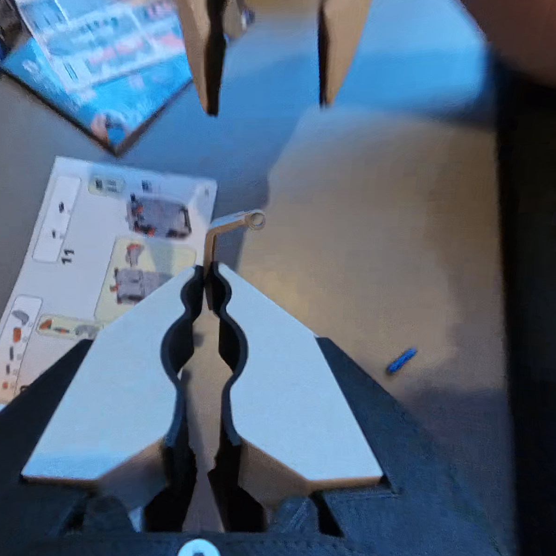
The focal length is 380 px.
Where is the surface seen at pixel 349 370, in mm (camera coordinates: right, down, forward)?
(15, 22, 89)

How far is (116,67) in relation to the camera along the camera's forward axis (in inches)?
11.91

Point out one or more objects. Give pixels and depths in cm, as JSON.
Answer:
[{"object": "blue leaflet", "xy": [101, 48], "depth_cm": 30.6}, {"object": "table", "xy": [368, 241], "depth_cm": 30.1}, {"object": "open instruction booklet", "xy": [101, 266], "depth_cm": 24.8}, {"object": "light grey angled toy beam", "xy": [234, 223], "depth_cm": 14.4}, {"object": "blue pin", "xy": [401, 360], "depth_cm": 26.8}]

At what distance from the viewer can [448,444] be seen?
0.261 metres

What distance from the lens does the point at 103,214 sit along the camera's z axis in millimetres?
261

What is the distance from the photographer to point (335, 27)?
13.6 cm

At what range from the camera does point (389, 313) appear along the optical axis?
284 millimetres

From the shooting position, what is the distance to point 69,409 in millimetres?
68

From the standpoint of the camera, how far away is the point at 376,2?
0.387 meters

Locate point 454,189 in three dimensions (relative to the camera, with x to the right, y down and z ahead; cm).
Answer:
(13.2, -6.7, 33.2)

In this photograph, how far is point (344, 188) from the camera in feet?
1.025

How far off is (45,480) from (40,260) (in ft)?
0.749

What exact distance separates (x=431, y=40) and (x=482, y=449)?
34.3 centimetres
